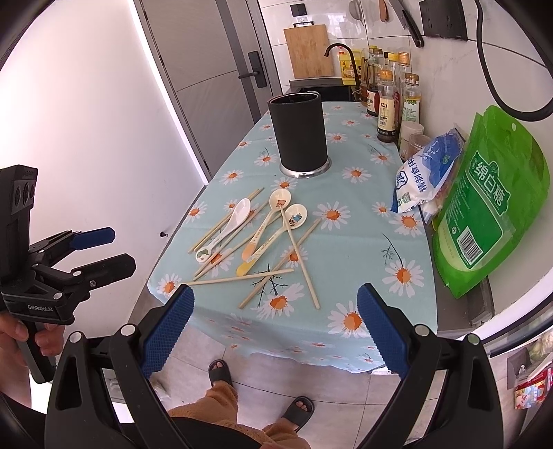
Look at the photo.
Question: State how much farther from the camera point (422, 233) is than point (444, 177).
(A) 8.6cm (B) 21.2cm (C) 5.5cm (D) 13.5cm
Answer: (C)

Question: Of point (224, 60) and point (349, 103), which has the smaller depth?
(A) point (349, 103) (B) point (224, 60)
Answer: (A)

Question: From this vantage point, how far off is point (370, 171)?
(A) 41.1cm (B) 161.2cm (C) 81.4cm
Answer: (A)

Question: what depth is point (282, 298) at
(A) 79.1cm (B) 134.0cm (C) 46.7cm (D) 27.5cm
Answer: (D)

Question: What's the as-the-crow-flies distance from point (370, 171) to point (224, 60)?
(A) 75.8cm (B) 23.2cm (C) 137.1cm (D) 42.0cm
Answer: (C)

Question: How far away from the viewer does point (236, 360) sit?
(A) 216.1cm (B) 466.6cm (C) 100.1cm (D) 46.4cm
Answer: (C)

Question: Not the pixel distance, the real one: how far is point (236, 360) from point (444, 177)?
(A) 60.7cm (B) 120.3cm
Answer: (B)

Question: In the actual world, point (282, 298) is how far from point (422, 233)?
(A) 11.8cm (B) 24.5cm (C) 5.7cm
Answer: (B)

